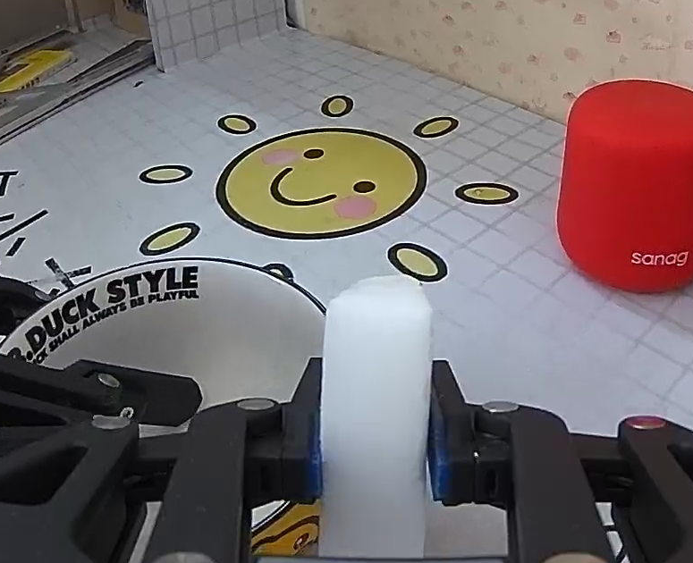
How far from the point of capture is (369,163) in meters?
0.397

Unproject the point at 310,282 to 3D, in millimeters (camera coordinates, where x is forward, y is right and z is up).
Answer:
(314, -17, -1)

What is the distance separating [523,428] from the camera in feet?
0.297

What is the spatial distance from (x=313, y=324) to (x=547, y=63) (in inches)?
11.61

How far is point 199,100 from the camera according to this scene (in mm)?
481

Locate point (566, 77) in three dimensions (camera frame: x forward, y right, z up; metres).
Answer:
(0.404, 0.143, 0.132)

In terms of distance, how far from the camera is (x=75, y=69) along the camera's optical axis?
21.94 inches

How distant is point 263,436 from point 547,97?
387 mm

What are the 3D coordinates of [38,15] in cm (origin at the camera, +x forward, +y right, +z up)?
(63.4, -34.1, 28.2)

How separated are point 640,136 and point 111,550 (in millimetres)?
246

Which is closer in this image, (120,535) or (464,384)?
(120,535)

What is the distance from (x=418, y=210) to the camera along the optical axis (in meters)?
0.355

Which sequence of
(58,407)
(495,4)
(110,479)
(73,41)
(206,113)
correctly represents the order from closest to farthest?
1. (110,479)
2. (58,407)
3. (495,4)
4. (206,113)
5. (73,41)

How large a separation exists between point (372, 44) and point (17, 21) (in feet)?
1.298

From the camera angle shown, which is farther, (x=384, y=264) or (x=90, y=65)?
(x=90, y=65)

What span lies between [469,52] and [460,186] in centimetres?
14.6

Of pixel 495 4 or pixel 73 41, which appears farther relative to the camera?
pixel 73 41

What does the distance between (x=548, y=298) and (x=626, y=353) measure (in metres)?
0.046

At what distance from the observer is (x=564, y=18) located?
0.382 metres

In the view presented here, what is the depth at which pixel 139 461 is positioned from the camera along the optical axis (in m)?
0.085

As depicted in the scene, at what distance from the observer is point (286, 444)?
99 millimetres

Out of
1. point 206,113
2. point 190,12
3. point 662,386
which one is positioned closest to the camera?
point 662,386

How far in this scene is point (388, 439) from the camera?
106mm
